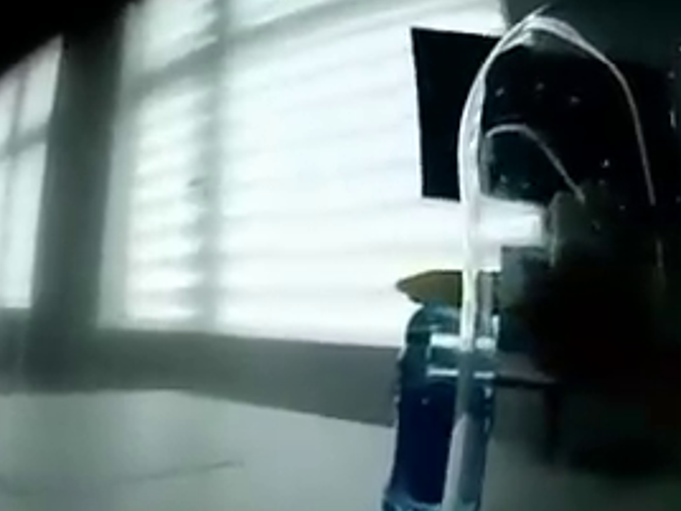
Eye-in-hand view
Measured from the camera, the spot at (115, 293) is two hundred seventeen centimetres away.
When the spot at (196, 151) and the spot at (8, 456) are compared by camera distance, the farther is the spot at (196, 151).
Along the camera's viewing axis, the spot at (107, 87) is two hundred forty-eight centimetres out.
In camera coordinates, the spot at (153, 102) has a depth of two hundred twenty-six centimetres.
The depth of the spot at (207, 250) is one hundred ninety-six centimetres.
